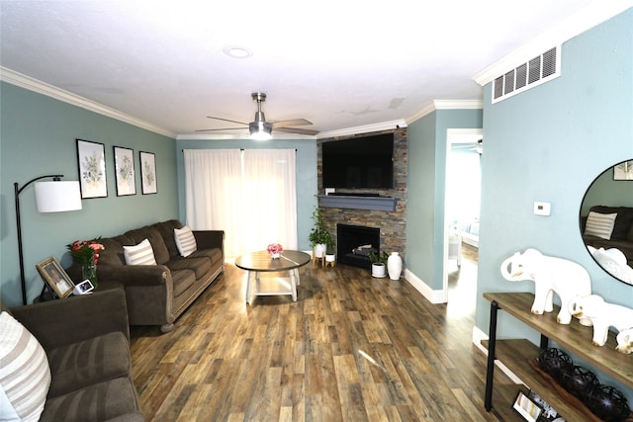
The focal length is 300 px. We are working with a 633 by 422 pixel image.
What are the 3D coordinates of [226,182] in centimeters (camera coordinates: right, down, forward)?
(-175, -55, 573)

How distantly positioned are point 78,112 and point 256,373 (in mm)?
3344

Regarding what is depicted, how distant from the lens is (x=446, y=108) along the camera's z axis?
3494 millimetres

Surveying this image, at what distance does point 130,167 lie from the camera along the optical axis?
4254mm

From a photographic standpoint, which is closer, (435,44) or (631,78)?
(631,78)

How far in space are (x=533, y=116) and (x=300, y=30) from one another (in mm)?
1730

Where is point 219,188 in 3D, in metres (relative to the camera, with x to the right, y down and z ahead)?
(-1.88, -0.44, 5.73)

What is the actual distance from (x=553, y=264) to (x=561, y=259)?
0.07 meters

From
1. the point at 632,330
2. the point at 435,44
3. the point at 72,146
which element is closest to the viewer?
the point at 632,330

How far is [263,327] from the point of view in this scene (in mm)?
3195

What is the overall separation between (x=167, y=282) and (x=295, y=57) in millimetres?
2426

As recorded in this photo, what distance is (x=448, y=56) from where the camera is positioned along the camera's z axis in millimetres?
2258

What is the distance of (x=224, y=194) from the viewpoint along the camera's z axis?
5750 millimetres

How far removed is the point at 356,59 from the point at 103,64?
6.52ft

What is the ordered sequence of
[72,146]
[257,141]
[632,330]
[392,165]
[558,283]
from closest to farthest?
[632,330] < [558,283] < [72,146] < [392,165] < [257,141]

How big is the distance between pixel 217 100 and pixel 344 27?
6.49ft

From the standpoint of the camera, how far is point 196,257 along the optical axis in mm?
4387

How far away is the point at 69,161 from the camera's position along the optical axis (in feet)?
10.4

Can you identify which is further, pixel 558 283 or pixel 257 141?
pixel 257 141

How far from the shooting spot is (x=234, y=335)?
9.96 ft

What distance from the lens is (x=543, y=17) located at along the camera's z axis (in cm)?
175

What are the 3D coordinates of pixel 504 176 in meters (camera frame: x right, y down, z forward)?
(1.54, -0.28, 2.43)

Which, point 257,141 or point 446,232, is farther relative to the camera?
point 257,141
